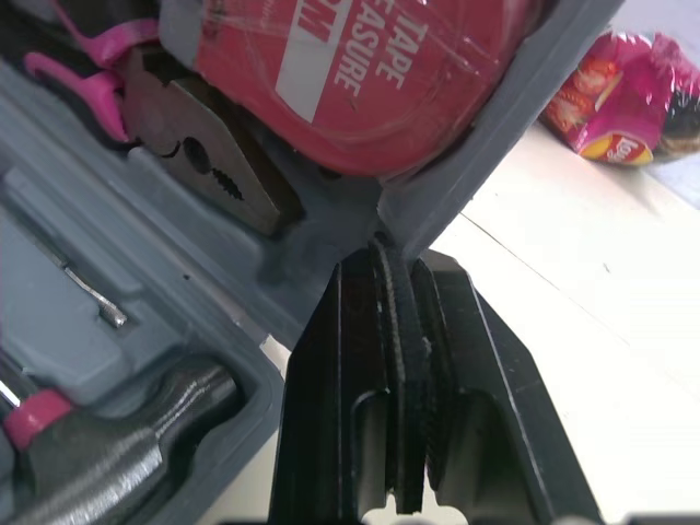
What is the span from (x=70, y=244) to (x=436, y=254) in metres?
0.10

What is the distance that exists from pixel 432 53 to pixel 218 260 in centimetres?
7.8

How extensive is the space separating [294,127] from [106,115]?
0.221 feet

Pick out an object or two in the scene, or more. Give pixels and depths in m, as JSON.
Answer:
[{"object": "red tape measure", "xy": [328, 76], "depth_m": 0.069}]

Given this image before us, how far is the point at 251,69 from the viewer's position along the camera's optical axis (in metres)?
0.08

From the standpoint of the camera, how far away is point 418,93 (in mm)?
64

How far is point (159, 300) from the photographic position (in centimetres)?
11.5

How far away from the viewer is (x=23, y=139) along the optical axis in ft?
0.41

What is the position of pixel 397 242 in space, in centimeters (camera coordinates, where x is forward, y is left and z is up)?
(8.2, -0.9, 0.4)

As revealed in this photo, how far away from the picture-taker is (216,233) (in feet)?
0.37

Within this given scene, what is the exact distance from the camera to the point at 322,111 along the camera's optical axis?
0.241ft

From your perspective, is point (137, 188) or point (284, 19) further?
point (137, 188)

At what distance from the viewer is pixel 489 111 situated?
0.06 metres

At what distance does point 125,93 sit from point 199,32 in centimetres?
4.3

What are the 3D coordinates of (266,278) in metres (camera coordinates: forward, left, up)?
(0.111, 0.022, -0.004)

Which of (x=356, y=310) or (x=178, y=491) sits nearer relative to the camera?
(x=356, y=310)

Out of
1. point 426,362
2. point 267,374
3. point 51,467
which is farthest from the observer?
point 267,374

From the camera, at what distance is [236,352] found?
112 mm
